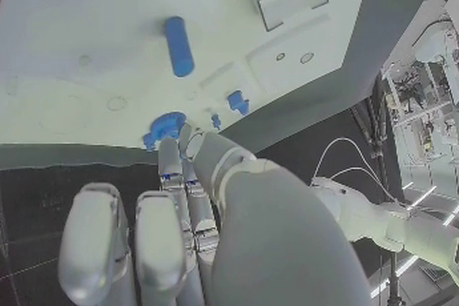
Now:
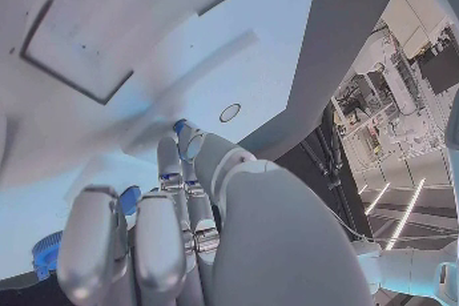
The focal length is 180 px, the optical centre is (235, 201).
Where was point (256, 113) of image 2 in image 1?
[320, 65]
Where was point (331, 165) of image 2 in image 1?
[376, 136]
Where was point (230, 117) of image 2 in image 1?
[305, 62]
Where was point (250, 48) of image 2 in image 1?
[323, 23]
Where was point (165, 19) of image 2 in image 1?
[298, 8]
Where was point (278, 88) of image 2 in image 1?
[336, 50]
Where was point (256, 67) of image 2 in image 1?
[325, 34]
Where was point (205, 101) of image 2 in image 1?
[295, 47]
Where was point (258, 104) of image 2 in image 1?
[322, 58]
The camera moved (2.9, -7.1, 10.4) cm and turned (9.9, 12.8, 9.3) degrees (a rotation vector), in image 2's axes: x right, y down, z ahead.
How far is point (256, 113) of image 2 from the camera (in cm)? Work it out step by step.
In image 1: (320, 65)
Lens distortion: too large to triangulate
Depth ≈ 20.1 cm
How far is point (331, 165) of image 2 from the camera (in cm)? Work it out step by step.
In image 1: (376, 136)
Lens distortion: too large to triangulate
Depth ≈ 63.8 cm
